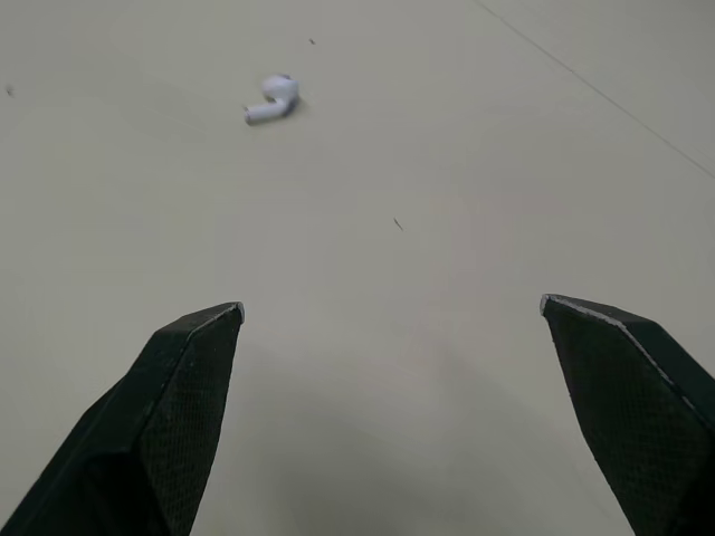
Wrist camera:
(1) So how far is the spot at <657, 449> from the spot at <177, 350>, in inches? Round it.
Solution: 3 inches
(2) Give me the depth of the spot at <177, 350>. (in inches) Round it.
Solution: 3 inches
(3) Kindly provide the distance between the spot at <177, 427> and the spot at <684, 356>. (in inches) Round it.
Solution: 3 inches
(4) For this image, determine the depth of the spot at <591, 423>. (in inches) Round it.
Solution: 3 inches
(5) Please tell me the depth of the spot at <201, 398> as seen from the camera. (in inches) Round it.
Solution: 3 inches
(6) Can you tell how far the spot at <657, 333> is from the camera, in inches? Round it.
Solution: 3 inches
